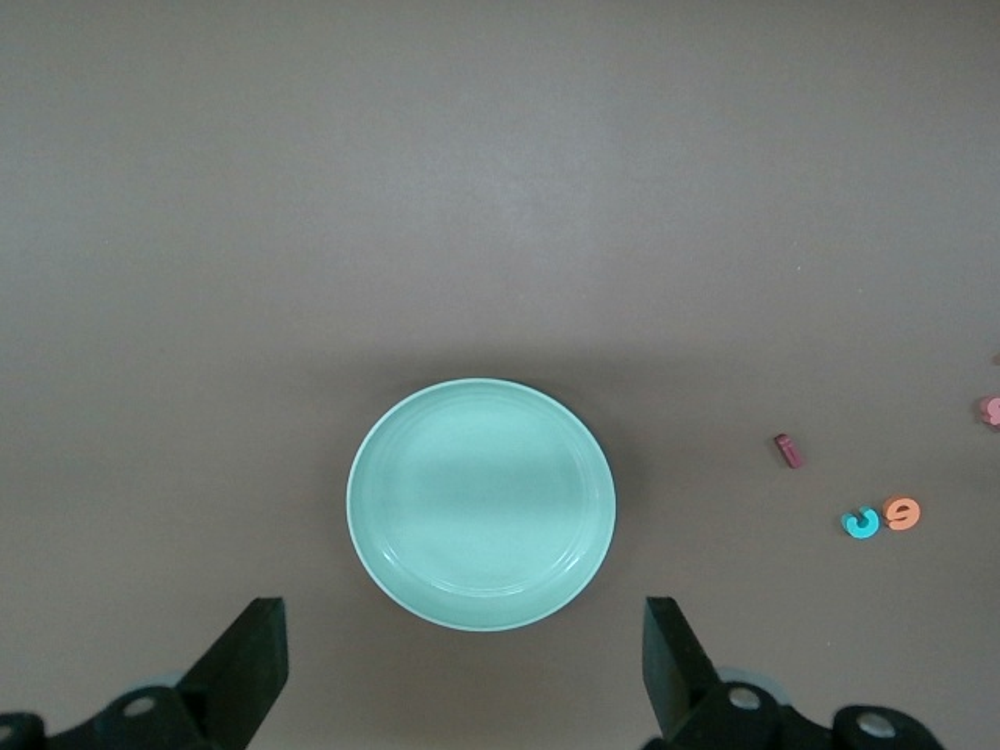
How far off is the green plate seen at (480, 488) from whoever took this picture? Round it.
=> 47 centimetres
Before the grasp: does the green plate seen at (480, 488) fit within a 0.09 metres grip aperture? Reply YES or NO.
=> NO
